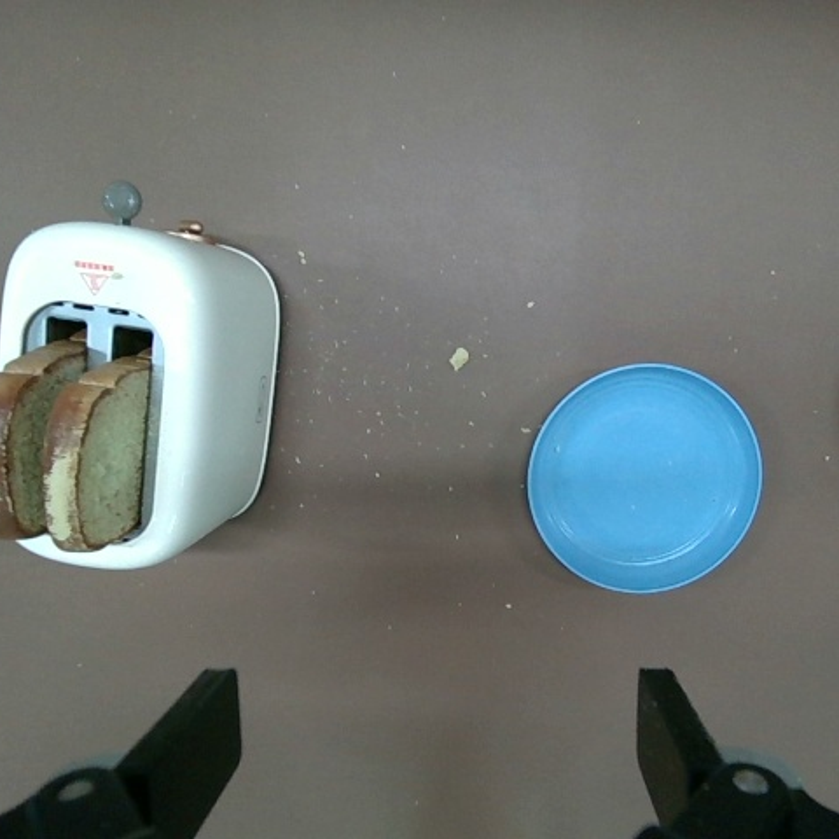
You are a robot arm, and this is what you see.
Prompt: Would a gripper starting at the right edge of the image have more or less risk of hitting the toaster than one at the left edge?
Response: Less

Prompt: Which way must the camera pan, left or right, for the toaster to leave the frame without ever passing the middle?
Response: Right

